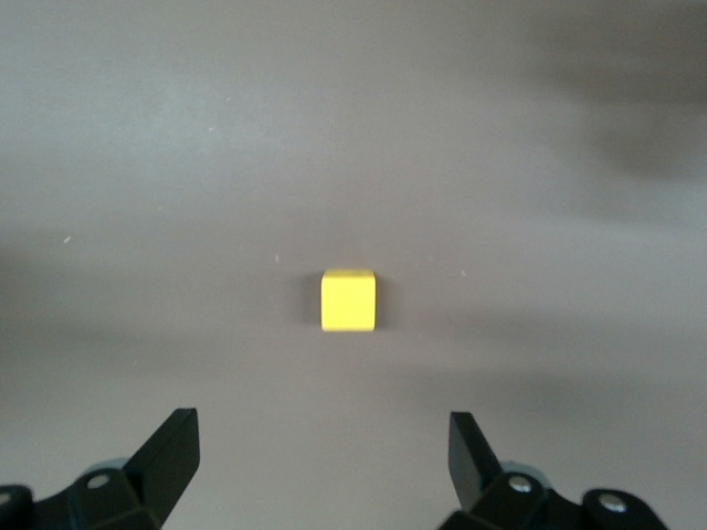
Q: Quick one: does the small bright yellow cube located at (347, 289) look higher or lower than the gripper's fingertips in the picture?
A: In the picture, the small bright yellow cube located at (347, 289) appears higher than the gripper's fingertips.
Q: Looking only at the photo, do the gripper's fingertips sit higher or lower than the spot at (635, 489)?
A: In the photo, the gripper's fingertips appear higher than the spot at (635, 489).
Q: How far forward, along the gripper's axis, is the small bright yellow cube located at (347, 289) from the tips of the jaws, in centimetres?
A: 23.7 cm from the fingertips.
